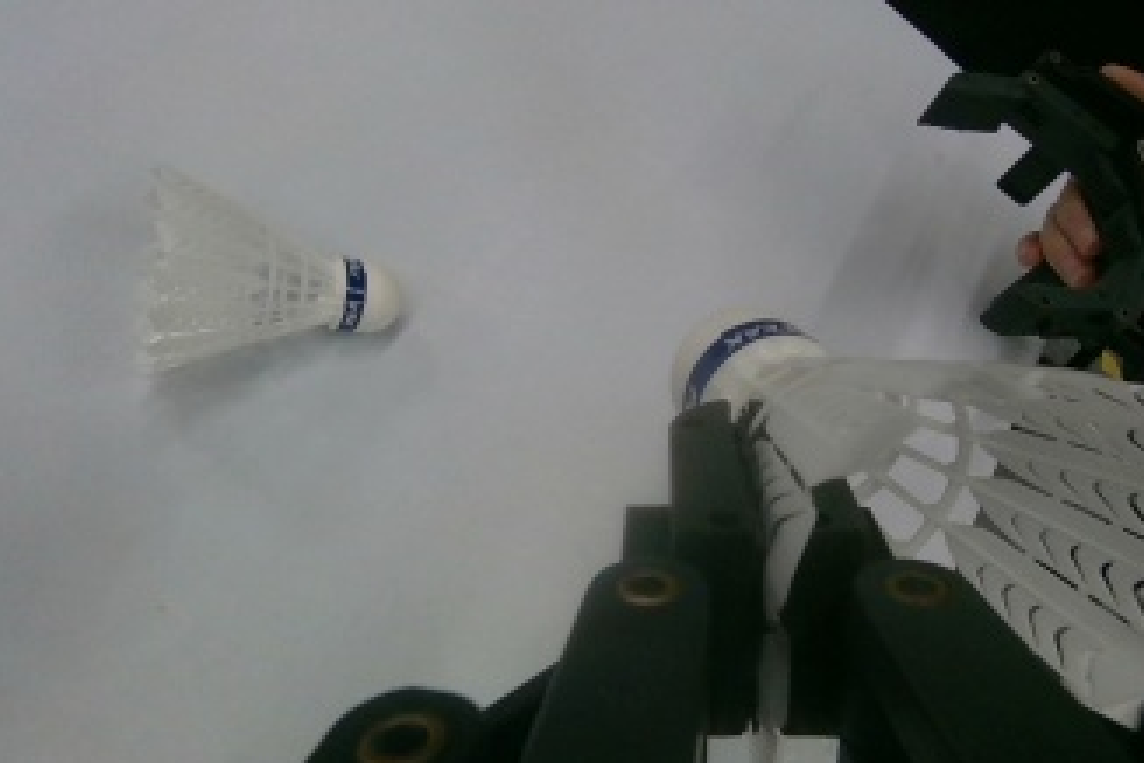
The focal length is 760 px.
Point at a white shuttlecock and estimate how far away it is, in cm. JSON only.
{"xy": [246, 288], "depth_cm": 22.8}
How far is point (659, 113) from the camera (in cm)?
36.9
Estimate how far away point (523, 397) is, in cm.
29.5
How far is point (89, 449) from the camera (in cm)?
23.3
